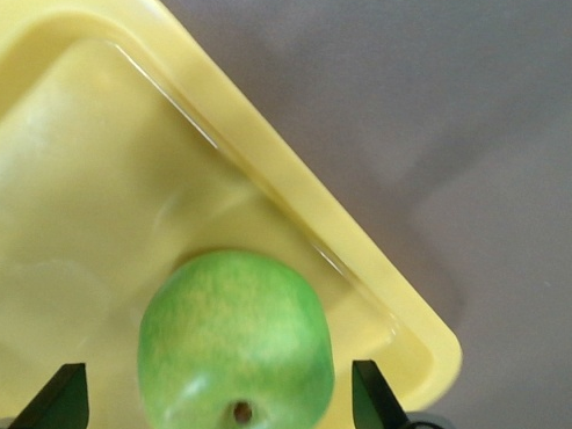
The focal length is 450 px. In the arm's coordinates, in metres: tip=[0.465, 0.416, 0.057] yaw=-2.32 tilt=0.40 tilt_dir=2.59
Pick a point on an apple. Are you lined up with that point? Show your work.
Apple: at (238, 373)
Where the gripper would land: (220, 370)
Error right in the image: about 0.006 m
Error up in the image: about 0.005 m
Image right, in the arm's axes = (cos(yaw), sin(yaw)) = (cos(-2.32), sin(-2.32)) = (-0.681, -0.732)
Image up, in the arm's axes = (-sin(yaw), cos(yaw)) = (0.732, -0.681)
Move = error right * image right + error up * image up = 0.006 * (-0.681, -0.732) + 0.005 * (0.732, -0.681) = (0.000, -0.008) m
Goal = tip + move = (0.465, 0.416) + (0.000, -0.008) = (0.465, 0.408) m
Length of the move = sqrt(0.000^2 + (-0.008)^2) = 0.008 m
Lined up (within 0.02 m)? 0.008 < 0.02, so yes
